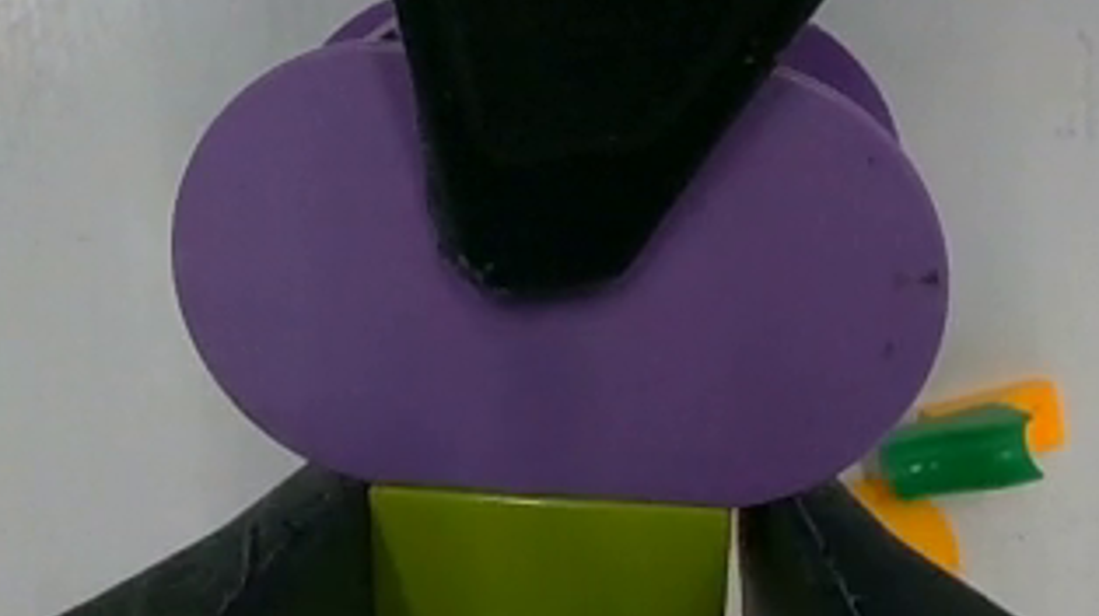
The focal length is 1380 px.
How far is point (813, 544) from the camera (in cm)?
10.5
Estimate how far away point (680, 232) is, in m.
0.105
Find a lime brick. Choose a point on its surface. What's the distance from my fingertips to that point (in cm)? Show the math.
Where the fingertips would meet: pixel (573, 447), depth ≈ 14.9 cm
Lime brick: pixel (551, 589), depth ≈ 12.0 cm
Ahead = object depth - fingertip depth = 12.0 - 14.9 = -2.9 cm
Right of the fingertips ≈ -0.1 cm
Down from the fingertips ≈ 0.9 cm
Straight-line distance = √(ahead² + right² + down²) = √((-2.9)² + (-0.1)² + 0.9²) = 3.0 cm
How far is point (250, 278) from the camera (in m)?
0.108
